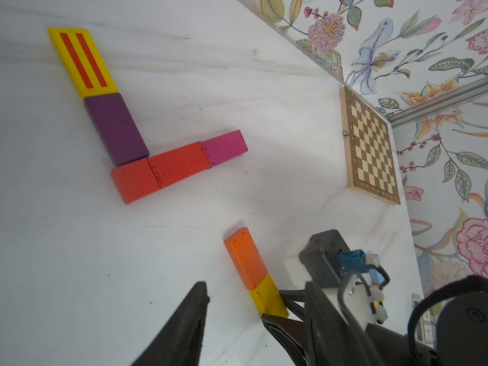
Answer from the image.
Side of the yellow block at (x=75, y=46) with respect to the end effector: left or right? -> left
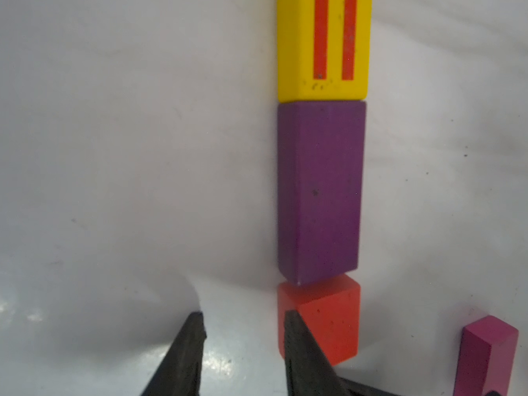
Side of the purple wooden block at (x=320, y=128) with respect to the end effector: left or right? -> right
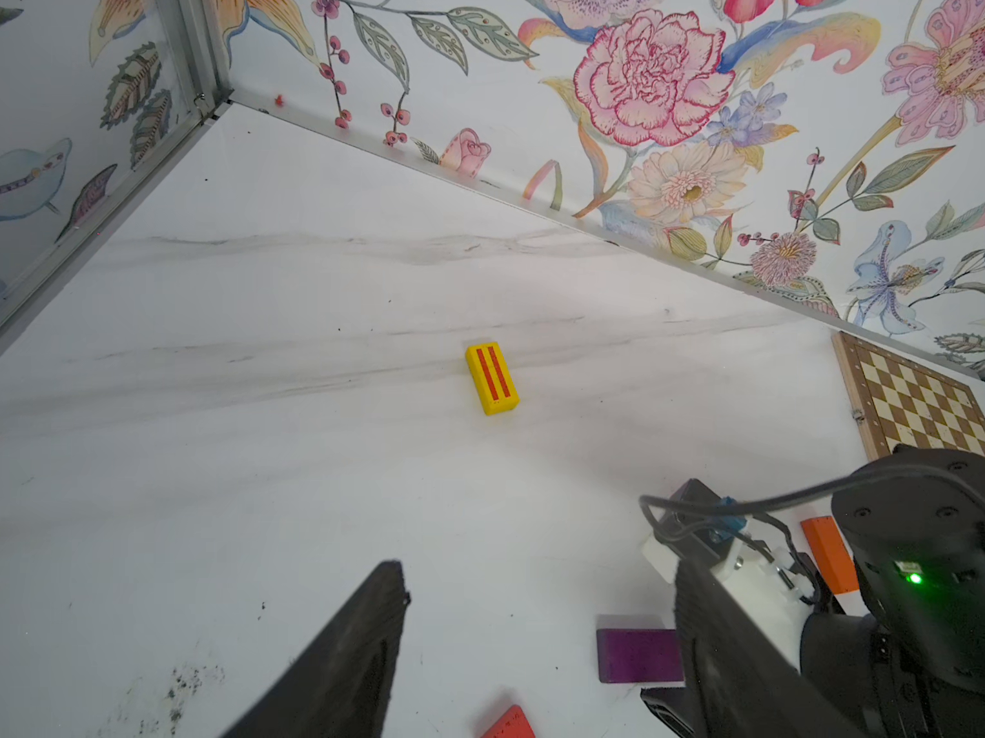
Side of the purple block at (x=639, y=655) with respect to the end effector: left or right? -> right
